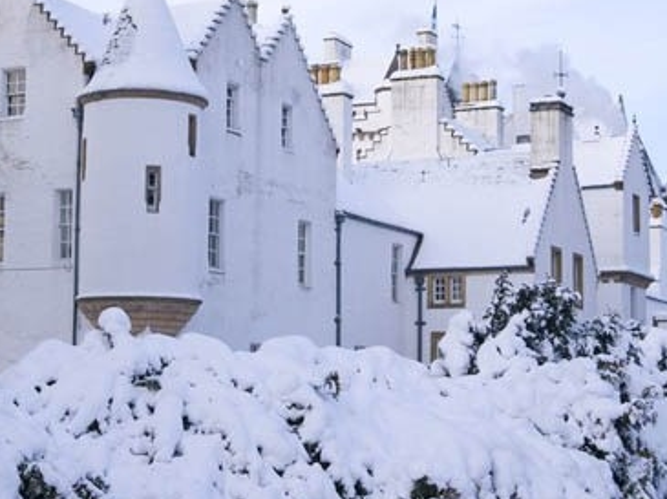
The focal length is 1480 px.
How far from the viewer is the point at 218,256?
115 ft

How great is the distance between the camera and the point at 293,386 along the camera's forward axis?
1512 cm

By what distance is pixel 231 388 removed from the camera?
1474 cm

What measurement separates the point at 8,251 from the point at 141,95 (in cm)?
539

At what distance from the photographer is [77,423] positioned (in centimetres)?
1403

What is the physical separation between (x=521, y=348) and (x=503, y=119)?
47934mm

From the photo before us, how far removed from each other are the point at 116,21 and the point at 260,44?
522 cm

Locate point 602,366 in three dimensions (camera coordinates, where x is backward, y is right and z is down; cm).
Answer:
(-1930, 350, 152)

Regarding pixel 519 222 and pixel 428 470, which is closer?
pixel 428 470

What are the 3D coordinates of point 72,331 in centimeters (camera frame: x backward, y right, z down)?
(-3287, -581, 183)

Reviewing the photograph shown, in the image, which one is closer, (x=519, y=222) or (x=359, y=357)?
(x=359, y=357)

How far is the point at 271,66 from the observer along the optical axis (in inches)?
1484

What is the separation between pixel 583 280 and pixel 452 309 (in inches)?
224

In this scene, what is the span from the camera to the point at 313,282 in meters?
39.3

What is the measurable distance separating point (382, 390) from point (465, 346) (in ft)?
12.4

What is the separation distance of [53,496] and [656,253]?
206ft

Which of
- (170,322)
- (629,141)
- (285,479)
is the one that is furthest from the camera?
(629,141)

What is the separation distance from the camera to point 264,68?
37.4 metres

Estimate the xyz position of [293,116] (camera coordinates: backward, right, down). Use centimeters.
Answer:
(-3882, -106, -351)

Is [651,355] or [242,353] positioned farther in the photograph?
[651,355]

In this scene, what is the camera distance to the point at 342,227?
1612 inches

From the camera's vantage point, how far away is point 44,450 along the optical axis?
1249 cm

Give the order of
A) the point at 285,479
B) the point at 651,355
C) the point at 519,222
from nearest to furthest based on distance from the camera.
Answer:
the point at 285,479 → the point at 651,355 → the point at 519,222
